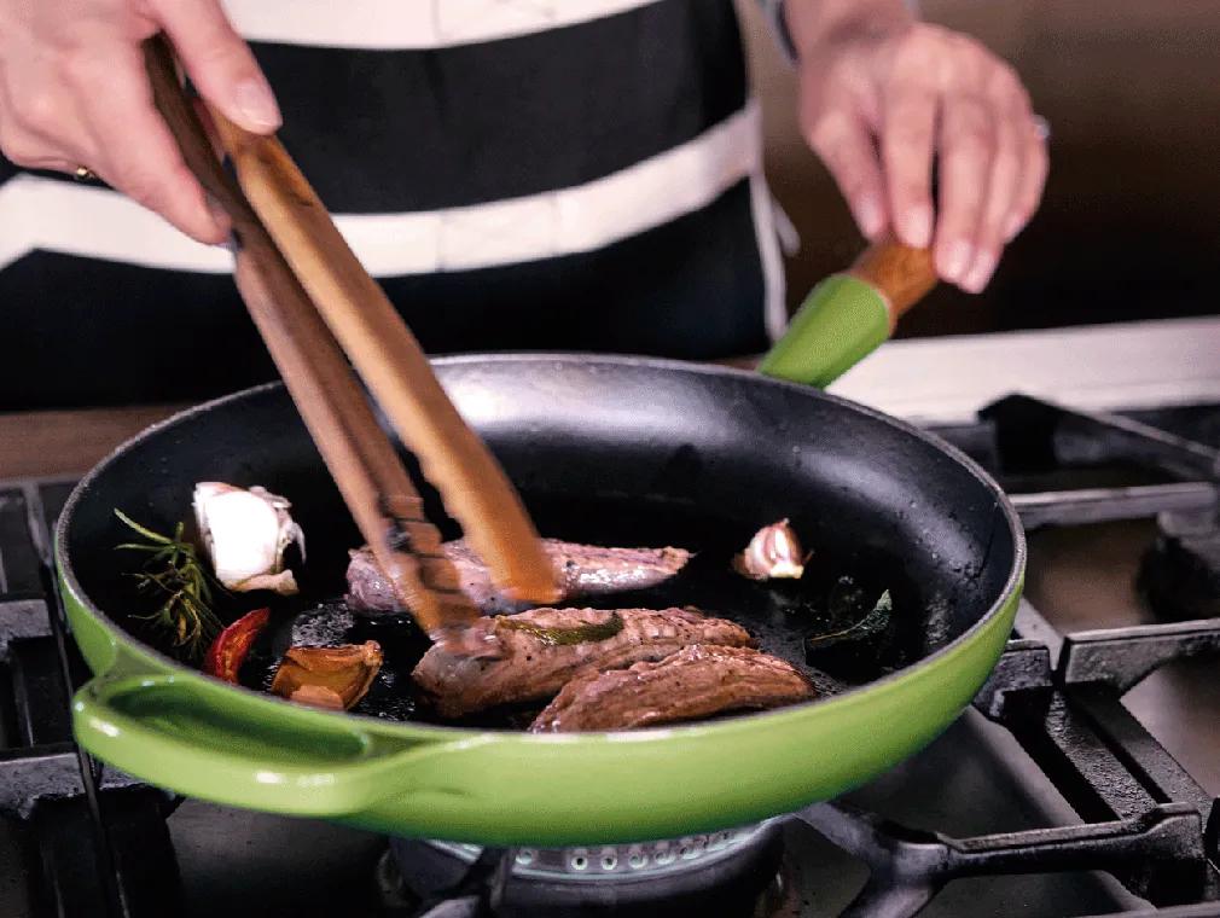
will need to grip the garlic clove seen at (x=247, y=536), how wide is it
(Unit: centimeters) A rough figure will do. 3 centimeters.
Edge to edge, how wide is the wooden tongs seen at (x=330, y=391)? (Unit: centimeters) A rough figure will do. 4 centimeters.
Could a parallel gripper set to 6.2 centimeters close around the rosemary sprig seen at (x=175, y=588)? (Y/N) Y.
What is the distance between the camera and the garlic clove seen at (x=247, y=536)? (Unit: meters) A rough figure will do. 0.64 meters.
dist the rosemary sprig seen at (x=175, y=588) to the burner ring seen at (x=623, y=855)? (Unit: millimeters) 163 millimeters.
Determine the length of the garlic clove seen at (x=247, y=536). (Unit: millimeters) 42 millimeters.
